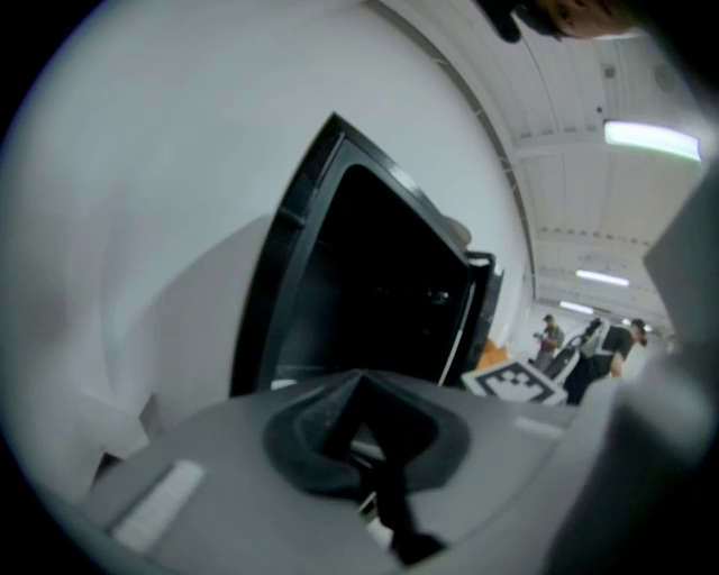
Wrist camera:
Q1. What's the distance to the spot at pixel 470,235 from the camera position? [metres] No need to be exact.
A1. Around 0.26 metres

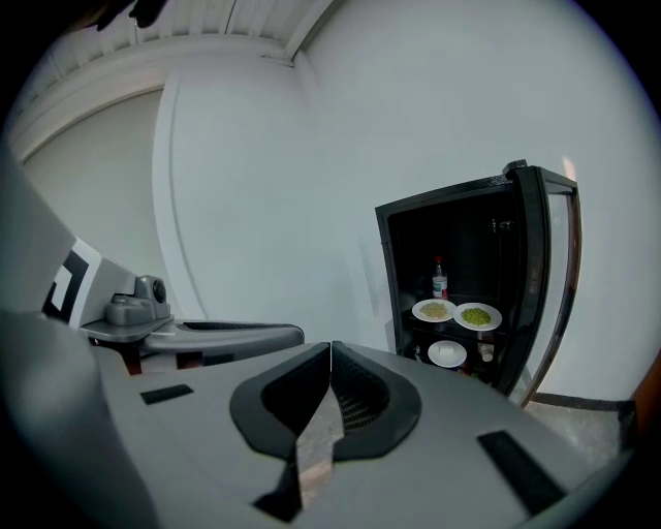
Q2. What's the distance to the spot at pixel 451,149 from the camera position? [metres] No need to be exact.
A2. Around 0.44 metres

